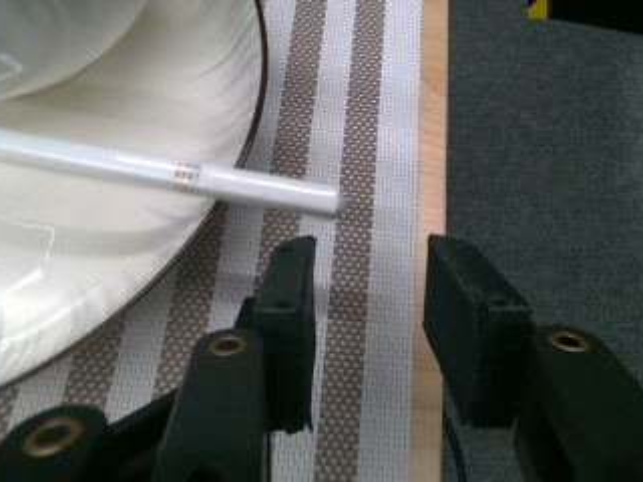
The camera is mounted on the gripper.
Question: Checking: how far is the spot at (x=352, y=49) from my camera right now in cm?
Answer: ~16.0 cm

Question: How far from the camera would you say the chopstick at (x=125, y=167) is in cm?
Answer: ~9.7 cm

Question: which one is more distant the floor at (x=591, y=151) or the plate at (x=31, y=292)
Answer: The floor

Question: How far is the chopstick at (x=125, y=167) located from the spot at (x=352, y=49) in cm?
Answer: ~9.9 cm

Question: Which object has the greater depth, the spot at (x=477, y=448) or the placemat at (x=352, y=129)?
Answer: The spot at (x=477, y=448)

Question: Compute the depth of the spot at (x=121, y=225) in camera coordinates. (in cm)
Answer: ~12.3 cm

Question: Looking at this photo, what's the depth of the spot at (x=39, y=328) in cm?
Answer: ~10.8 cm

